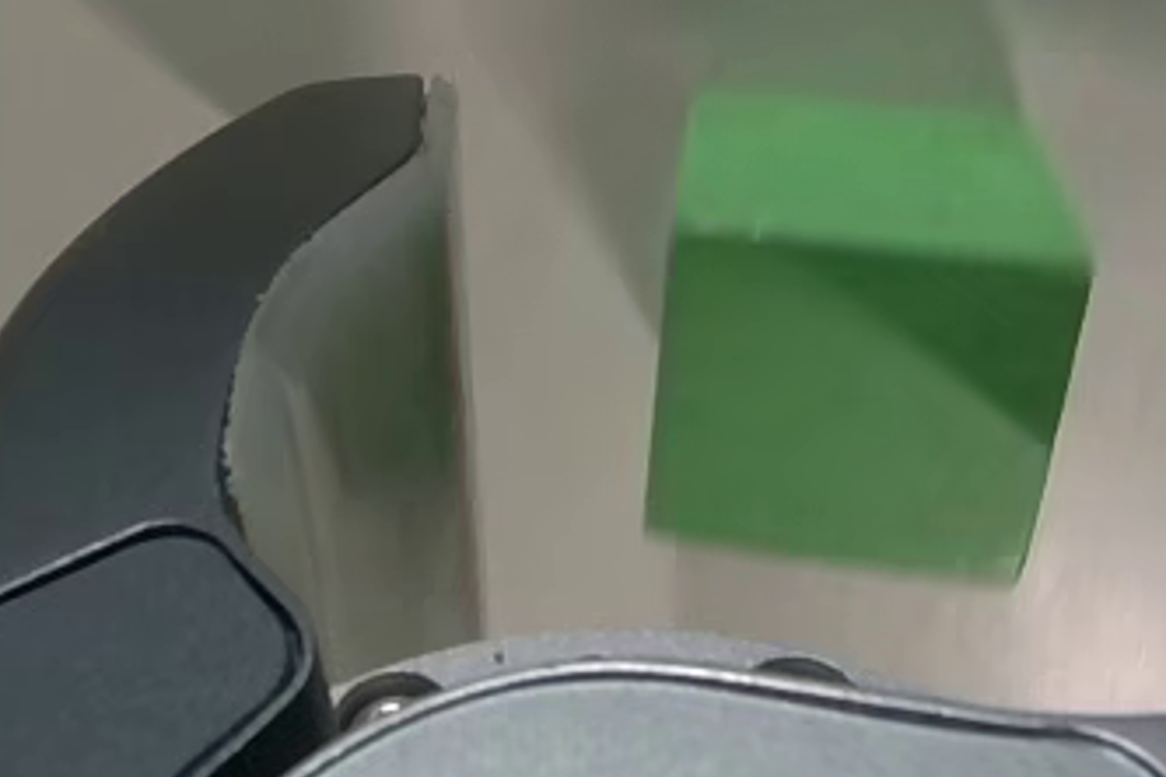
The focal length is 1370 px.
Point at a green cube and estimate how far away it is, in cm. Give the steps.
Location: (870, 320)
Endpoints: (663, 308), (1074, 350)
Size in the image = √((1074 − 663)² + (350 − 308)²) = 413 px
True size ≈ 4.0 cm
Depth = focal length × true size / size in the image = 1370 × 4.0 / 413 = 13.3 cm
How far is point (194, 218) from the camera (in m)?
0.097
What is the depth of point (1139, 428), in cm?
17.8
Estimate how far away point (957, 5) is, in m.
0.162
